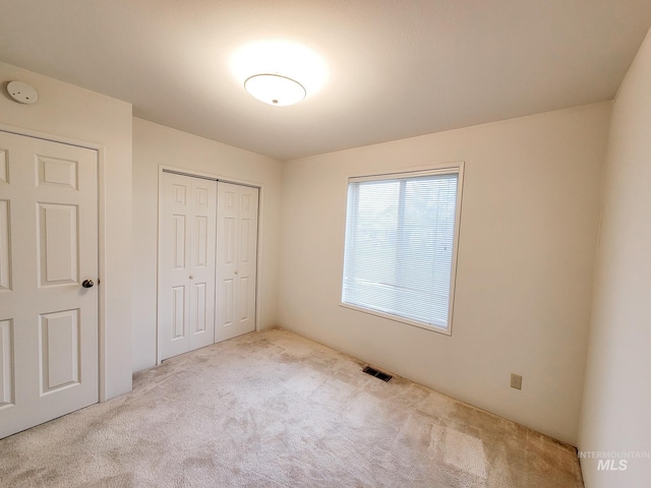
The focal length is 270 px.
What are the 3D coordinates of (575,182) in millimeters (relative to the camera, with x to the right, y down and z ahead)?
(1755, -433, 1872)

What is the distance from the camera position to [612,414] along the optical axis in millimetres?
1251

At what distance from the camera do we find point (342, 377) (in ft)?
8.77

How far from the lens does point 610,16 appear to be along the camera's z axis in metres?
1.11

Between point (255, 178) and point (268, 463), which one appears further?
point (255, 178)

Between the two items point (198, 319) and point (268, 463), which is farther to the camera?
point (198, 319)

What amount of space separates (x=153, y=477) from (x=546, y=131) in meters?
3.42

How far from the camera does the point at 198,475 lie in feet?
5.08

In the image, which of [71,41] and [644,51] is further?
[71,41]

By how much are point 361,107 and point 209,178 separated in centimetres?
193

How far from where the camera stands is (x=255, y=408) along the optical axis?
216cm

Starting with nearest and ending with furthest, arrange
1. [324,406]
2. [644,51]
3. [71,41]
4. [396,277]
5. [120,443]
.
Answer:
1. [644,51]
2. [71,41]
3. [120,443]
4. [324,406]
5. [396,277]

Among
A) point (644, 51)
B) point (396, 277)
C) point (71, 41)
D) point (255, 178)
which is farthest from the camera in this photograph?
point (255, 178)

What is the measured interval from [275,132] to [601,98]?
2496 millimetres

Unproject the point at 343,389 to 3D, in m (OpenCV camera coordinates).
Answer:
(0.17, 1.35, 2.47)

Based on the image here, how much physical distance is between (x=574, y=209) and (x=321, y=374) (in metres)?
2.52

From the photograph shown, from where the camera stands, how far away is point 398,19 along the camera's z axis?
119cm

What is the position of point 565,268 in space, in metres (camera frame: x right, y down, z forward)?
(1.72, 0.18, 1.91)

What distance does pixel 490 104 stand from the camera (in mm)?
1894

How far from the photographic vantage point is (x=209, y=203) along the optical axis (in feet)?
10.2

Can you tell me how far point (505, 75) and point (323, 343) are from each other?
311 centimetres

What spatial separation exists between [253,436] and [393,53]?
2554 mm

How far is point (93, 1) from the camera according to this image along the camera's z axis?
1155 millimetres
